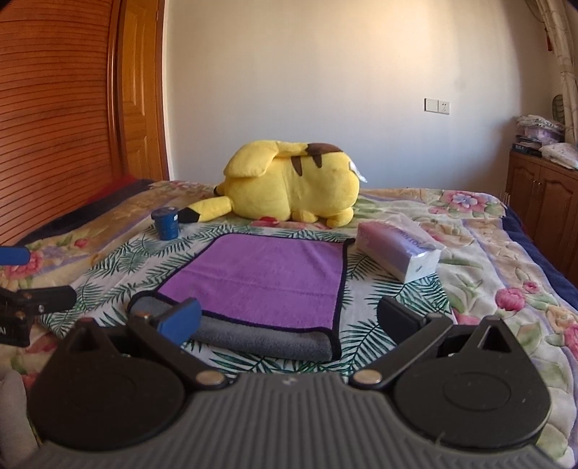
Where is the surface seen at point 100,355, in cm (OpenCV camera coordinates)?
(-5.3, 3.3, 5.5)

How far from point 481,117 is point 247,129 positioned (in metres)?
1.551

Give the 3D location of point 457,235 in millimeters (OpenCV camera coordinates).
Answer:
(447, -3, 619)

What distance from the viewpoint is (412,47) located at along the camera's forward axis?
47.12 inches

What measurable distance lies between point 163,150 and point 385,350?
200.0cm

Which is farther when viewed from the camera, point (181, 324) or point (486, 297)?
point (486, 297)

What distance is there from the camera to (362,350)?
0.291m

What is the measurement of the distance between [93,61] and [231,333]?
1.044 m

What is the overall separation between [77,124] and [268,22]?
52.78 inches

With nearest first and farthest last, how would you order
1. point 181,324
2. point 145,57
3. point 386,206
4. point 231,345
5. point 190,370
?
point 190,370, point 181,324, point 231,345, point 386,206, point 145,57

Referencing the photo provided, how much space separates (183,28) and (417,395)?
2248 millimetres

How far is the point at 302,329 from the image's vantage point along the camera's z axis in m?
0.311

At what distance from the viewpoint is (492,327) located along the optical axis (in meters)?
0.070

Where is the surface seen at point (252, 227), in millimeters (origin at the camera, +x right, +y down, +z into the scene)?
(-91, -24, 636)

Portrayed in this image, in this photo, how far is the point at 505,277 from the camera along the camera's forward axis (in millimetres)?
435

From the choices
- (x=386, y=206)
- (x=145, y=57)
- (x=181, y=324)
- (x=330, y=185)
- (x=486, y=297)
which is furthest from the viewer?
(x=145, y=57)

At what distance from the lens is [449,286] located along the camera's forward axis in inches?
16.39

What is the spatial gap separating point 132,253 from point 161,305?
0.827ft

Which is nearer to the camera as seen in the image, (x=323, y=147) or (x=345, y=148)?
(x=323, y=147)

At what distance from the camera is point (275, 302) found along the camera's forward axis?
37.6cm

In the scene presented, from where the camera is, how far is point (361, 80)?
1.375 m

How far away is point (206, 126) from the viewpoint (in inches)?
67.64

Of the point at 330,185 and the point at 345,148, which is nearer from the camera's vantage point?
the point at 330,185
